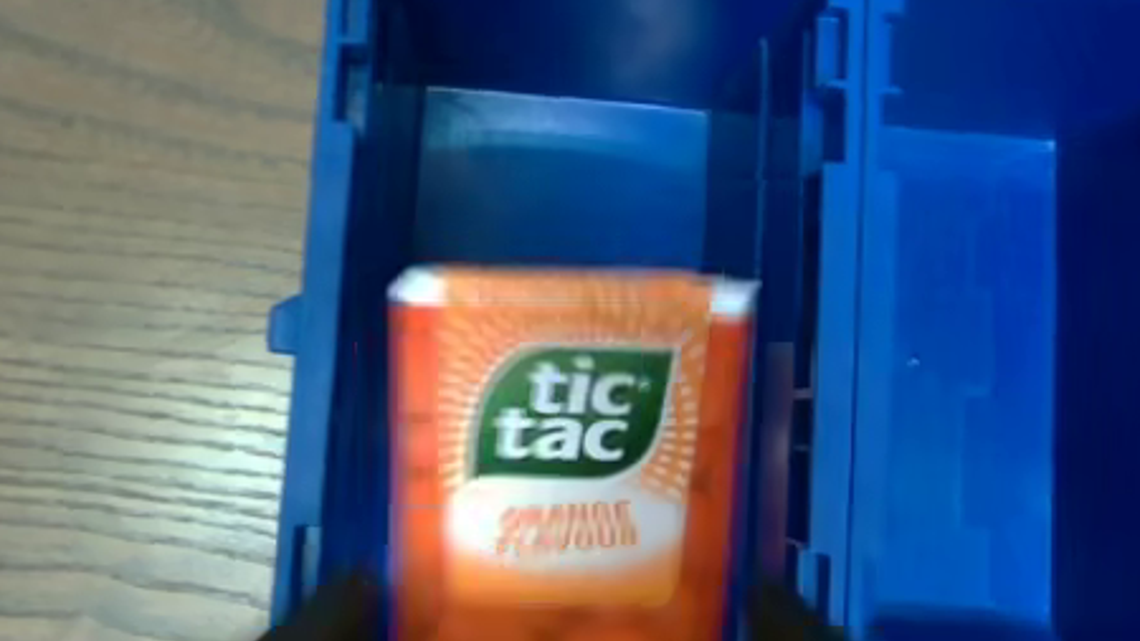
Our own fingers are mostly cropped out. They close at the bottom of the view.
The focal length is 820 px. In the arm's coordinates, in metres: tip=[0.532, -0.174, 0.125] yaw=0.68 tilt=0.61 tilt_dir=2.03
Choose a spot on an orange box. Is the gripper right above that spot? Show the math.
Orange box: pixel (573, 464)
Going straight down, the gripper lands at: (544, 617)
Offset right in the picture ≈ 0.002 m
Offset up in the picture ≈ 0.018 m
Picture right, in the arm's axes = (cos(yaw), sin(yaw)) = (cos(0.68), sin(0.68)) = (0.778, 0.629)
Picture up, in the arm's axes = (-sin(yaw), cos(yaw)) = (-0.629, 0.778)
Move = offset right * picture right + offset up * picture up = 0.002 * (0.778, 0.629) + 0.018 * (-0.629, 0.778) = (-0.010, 0.015) m
New position = tip + move = (0.532, -0.174) + (-0.010, 0.015) = (0.522, -0.159) m
Length of the move = sqrt((-0.010)^2 + 0.015^2) = 0.018 m
Lined up (within 0.02 m)? 0.018 < 0.02, so yes
